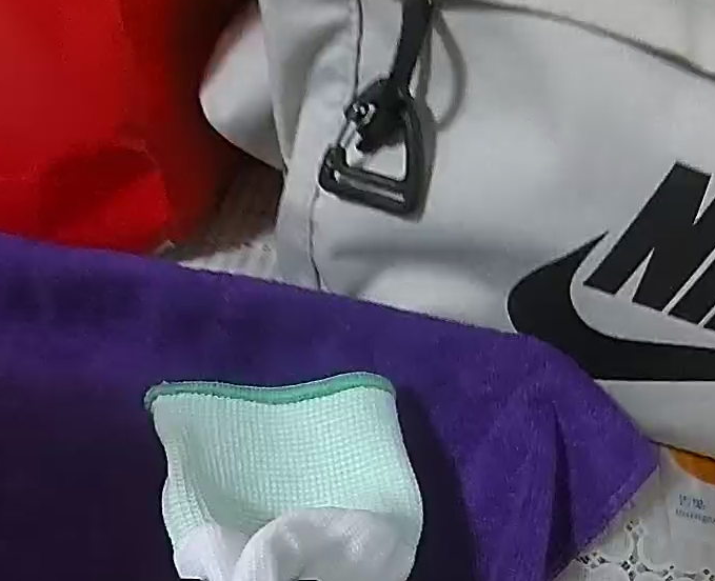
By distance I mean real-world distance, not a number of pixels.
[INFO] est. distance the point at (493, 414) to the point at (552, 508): 1.4 inches.
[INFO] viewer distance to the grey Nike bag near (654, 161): 6.1 inches.
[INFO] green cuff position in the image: (285, 456)
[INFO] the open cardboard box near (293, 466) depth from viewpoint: Not visible.
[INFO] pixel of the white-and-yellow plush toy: Not in this picture.
